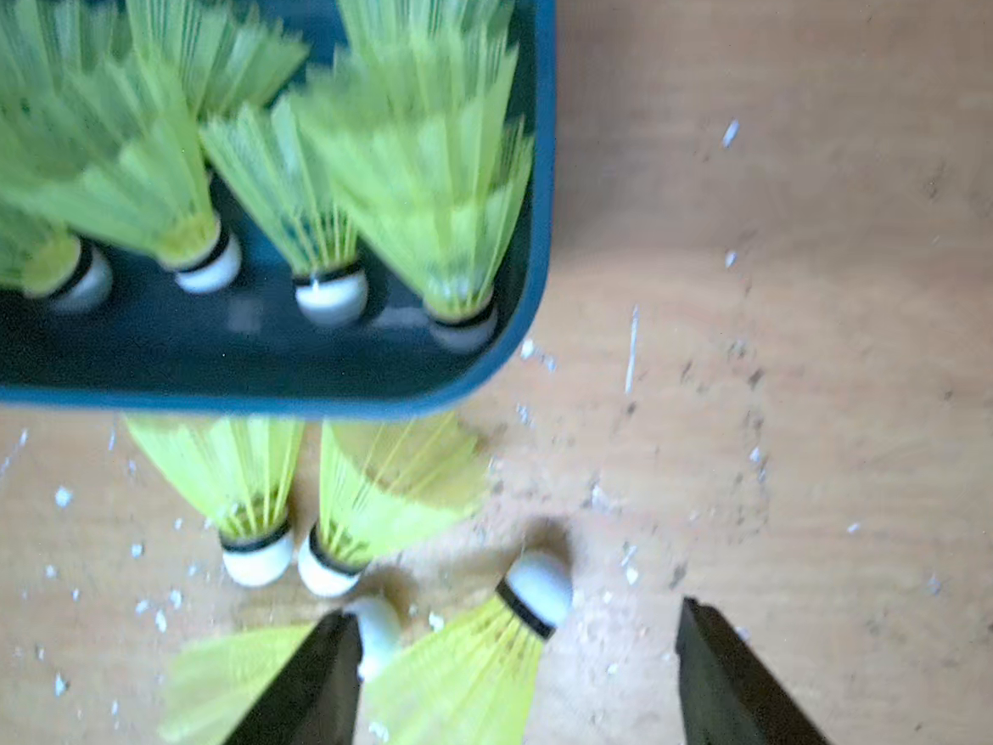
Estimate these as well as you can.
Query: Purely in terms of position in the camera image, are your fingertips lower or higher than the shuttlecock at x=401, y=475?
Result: Lower.
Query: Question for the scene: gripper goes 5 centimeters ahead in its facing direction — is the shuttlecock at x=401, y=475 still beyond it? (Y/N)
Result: Y
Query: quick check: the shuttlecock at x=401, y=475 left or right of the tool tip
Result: Left.
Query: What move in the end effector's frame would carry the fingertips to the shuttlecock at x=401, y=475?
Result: 3.5 centimeters left; 4.6 centimeters down; 9.2 centimeters forward.
